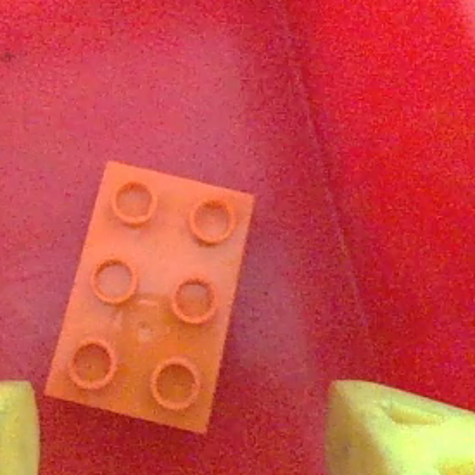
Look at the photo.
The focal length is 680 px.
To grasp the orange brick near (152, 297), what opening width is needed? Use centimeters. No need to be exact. 3 centimeters
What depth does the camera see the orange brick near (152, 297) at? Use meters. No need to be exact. 0.13 meters
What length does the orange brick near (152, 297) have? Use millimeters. 47 millimeters
